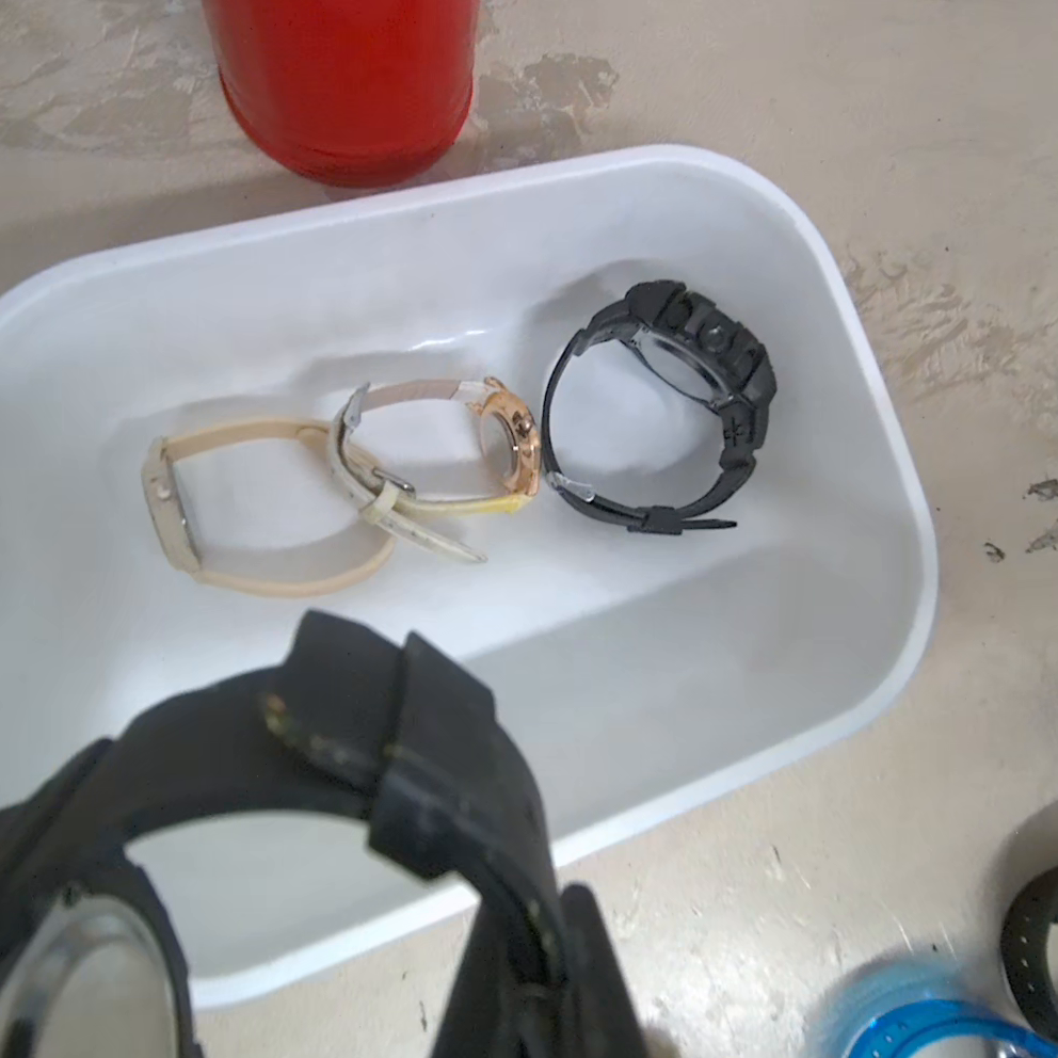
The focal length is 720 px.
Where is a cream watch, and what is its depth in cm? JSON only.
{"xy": [385, 495], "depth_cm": 22.3}
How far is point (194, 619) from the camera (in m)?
0.22
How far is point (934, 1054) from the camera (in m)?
0.23
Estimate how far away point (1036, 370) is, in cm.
29.5
